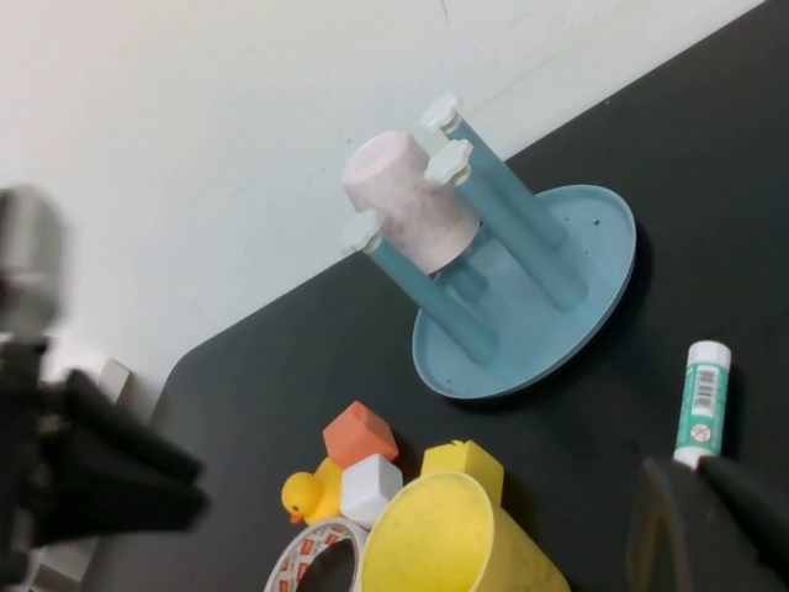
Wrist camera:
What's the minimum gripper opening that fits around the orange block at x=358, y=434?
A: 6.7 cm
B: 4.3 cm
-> B
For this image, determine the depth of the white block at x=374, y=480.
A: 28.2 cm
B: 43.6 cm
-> B
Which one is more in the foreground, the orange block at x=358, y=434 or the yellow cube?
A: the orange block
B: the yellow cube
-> B
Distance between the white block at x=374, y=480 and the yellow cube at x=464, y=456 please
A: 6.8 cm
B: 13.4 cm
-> A
